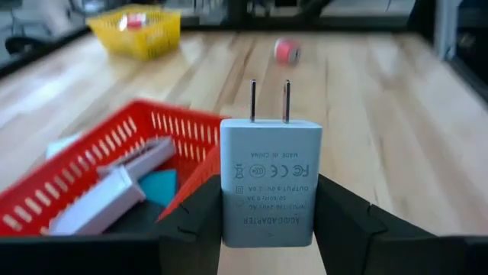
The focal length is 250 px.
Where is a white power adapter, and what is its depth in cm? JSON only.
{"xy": [270, 147], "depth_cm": 8.3}
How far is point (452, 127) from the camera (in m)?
0.270
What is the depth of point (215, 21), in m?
0.534
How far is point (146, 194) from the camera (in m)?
0.197
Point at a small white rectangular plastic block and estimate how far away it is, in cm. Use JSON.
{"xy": [101, 206], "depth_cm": 15.8}
